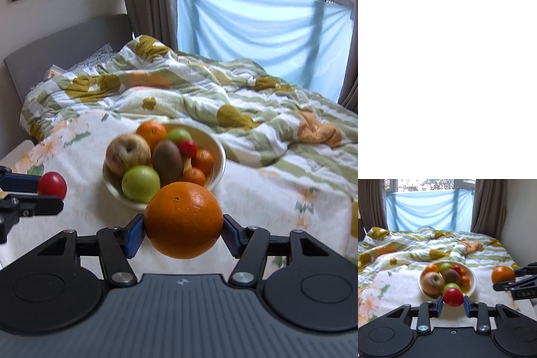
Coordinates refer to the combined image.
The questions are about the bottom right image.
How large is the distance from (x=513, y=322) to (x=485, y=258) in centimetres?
83.1

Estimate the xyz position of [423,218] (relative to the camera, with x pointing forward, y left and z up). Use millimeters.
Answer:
(1368, 361, 735)

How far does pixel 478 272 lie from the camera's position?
0.423 metres

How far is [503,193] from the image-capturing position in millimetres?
924

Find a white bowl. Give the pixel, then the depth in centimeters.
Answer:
[473, 275], 35.5 centimeters

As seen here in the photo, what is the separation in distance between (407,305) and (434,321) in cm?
19.2

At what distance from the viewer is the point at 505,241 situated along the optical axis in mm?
1161

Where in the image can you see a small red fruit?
[453, 297]

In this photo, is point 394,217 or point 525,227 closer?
point 525,227

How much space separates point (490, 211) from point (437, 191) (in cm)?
78.4

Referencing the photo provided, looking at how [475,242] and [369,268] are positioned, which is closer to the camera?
[369,268]

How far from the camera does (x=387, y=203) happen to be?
1.108 meters

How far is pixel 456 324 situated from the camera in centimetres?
24.9

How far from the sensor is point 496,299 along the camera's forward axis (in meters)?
0.311

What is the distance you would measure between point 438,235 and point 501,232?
87.4 centimetres

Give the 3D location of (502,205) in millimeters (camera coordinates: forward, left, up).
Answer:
(1019, -701, 849)

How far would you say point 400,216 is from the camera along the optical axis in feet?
4.279

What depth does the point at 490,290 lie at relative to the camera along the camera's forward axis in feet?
1.130

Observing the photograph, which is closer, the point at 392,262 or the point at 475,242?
the point at 392,262
